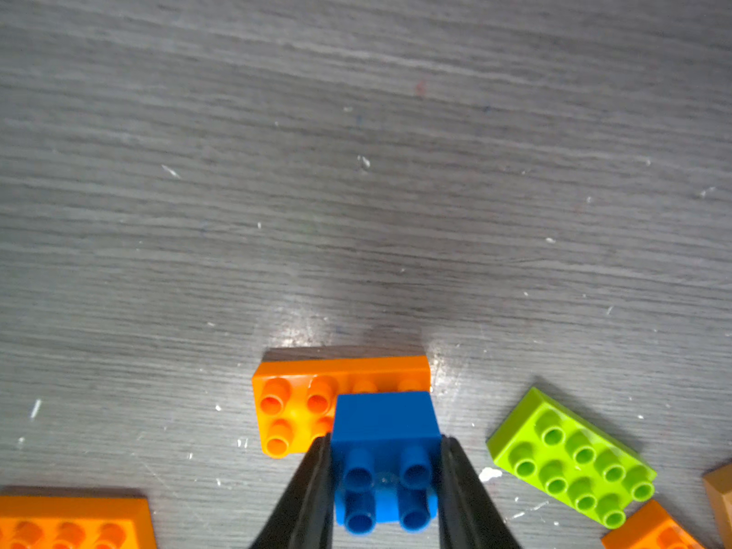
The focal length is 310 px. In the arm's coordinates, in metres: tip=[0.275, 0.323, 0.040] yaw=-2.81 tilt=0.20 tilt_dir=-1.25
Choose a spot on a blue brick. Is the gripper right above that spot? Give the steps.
Blue brick: at (383, 417)
Going straight down, the gripper lands at: (397, 451)
Error right in the picture ≈ -0.005 m
Error up in the picture ≈ 0.010 m
Picture right, in the arm's axes = (cos(yaw), sin(yaw)) = (cos(-2.81), sin(-2.81)) = (-0.946, -0.326)
Picture up, in the arm's axes = (-sin(yaw), cos(yaw)) = (0.326, -0.946)
Move = error right × picture right + error up × picture up = -0.005 × (-0.946, -0.326) + 0.010 × (0.326, -0.946) = (0.008, -0.008) m
Goal = tip + move = (0.275, 0.323) + (0.008, -0.008) = (0.283, 0.315) m
Length of the move = √(0.008² + (-0.008)²) = 0.011 m
Lined up (within 0.02 m)? 0.011 < 0.02, so yes
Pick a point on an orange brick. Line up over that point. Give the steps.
Orange brick: at (291, 404)
Going straight down, the gripper lands at: (397, 451)
Error right in the picture ≈ -0.038 m
Error up in the picture ≈ 0.004 m
Picture right, in the arm's axes = (cos(yaw), sin(yaw)) = (cos(-2.81), sin(-2.81)) = (-0.946, -0.326)
Picture up, in the arm's axes = (-sin(yaw), cos(yaw)) = (0.326, -0.946)
Move = error right × picture right + error up × picture up = -0.038 × (-0.946, -0.326) + 0.004 × (0.326, -0.946) = (0.037, 0.009) m
Goal = tip + move = (0.275, 0.323) + (0.037, 0.009) = (0.312, 0.332) m
Length of the move = √(0.037² + 0.009²) = 0.038 m
Lined up before the move (within 0.02 m)? 0.038 ≥ 0.02, so no
